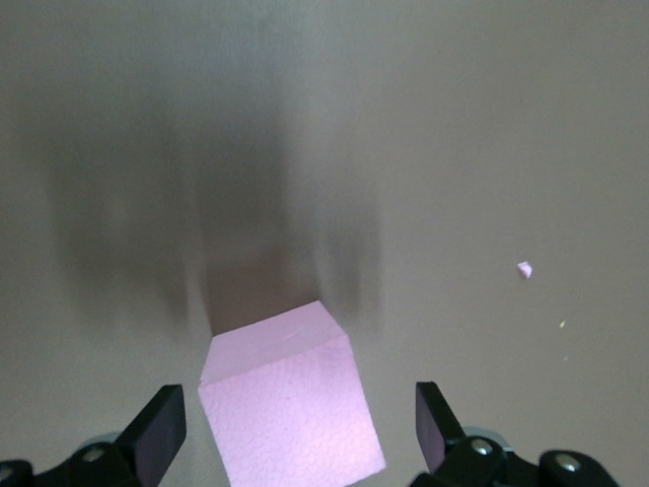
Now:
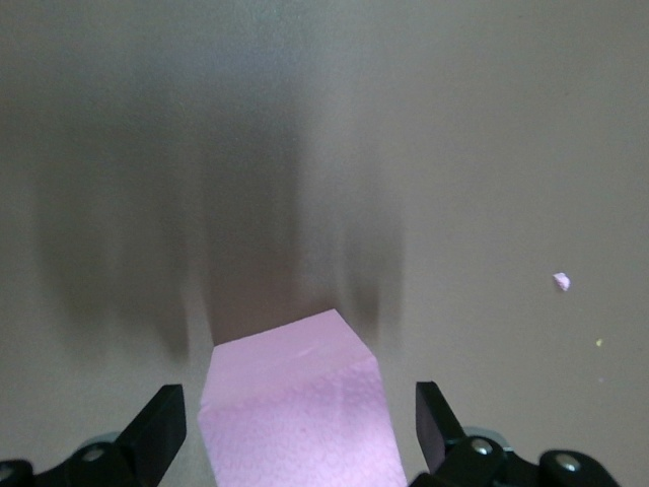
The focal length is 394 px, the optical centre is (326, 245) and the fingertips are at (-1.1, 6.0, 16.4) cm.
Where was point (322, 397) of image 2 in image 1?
[303, 370]
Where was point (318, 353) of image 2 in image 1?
[301, 335]
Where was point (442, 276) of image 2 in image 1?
[416, 269]
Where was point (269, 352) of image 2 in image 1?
[259, 338]
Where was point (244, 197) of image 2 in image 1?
[236, 199]
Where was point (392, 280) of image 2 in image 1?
[370, 274]
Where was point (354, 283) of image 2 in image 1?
[336, 278]
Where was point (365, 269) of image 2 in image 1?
[345, 265]
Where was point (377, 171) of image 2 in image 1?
[355, 173]
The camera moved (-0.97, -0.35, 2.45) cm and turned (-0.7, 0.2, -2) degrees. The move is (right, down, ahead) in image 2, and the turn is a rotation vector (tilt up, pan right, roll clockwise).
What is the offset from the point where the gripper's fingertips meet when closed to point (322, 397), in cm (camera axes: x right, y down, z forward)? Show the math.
Match in image 1: (303, 370)
Lens distortion: small
Without the rotation = (303, 370) rotated by (0.7, -0.2, 2) degrees = (297, 364)
Shift in y = 364 - 397 = -33 px
Pixels from centre = 364 - 245 = 119 px
Depth = (focal length * move down - pixels from centre * move ahead) / shift = (394 * (-0.35) - 119 * 2.45) / (-33) = (-137.9 - 291.55) / (-33) = -429.45 / (-33) = 13.0 cm
Right of the camera = (x - centre x) * depth / focal length = (322 - 326) * 13.0 / 394 = -0.1 cm
Down from the camera = (y - centre y) * depth / focal length = (397 - 245) * 13.0 / 394 = 5.0 cm
Offset = (right, down, depth) - fingertips = (-0.1, 5.0, 13.0) - (-1.1, 6.0, 16.4) = (1.0, -1.0, -3.4) cm
Between the fingers? maybe
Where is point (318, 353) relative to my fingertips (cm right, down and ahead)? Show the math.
Match in image 1: (301, 335)
Lens distortion: small
Without the rotation = (301, 335) rotated by (0.7, -0.2, 2) degrees = (297, 329)
Shift in y = 329 - 353 = -24 px
Pixels from centre = 329 - 245 = 84 px
Depth = (focal length * move down - pixels from centre * move ahead) / shift = (394 * (-0.35) - 84 * 2.45) / (-24) = (-137.9 - 205.8) / (-24) = -343.7 / (-24) = 14.3 cm
Right of the camera = (x - centre x) * depth / focal length = (318 - 326) * 14.3 / 394 = -0.3 cm
Down from the camera = (y - centre y) * depth / focal length = (353 - 245) * 14.3 / 394 = 3.9 cm
Offset = (right, down, depth) - fingertips = (-0.3, 3.9, 14.3) - (-1.1, 6.0, 16.4) = (0.8, -2.1, -2.1) cm
Between the fingers? no
